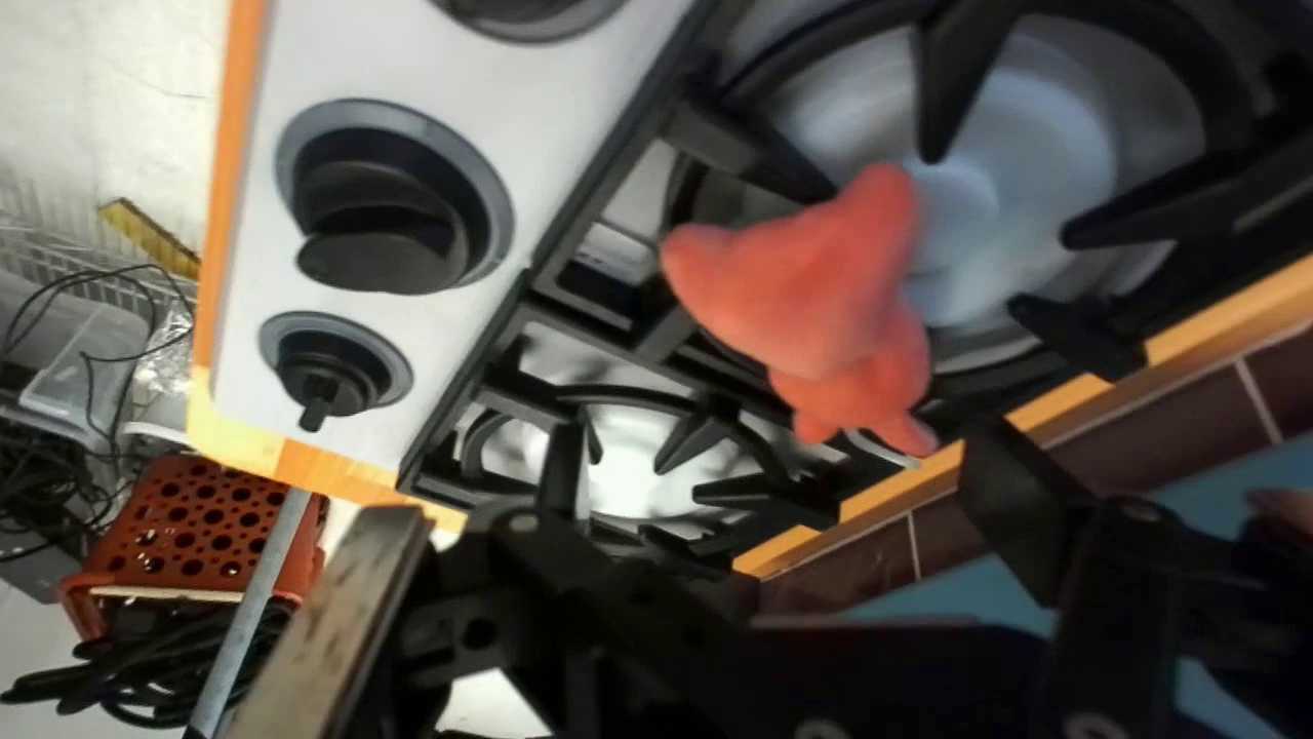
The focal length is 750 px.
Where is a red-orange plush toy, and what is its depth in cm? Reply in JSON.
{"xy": [786, 283], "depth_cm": 14.4}
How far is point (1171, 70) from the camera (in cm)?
12.9
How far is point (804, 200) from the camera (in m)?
0.149
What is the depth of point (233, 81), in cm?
17.4
